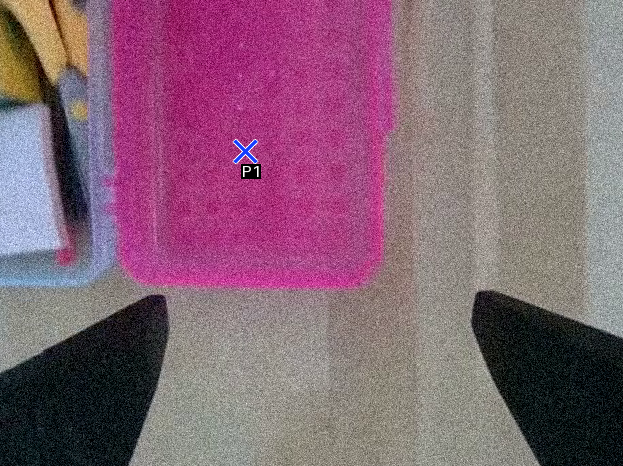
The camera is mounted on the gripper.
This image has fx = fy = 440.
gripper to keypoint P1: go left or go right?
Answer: left
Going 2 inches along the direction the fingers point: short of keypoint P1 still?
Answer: yes
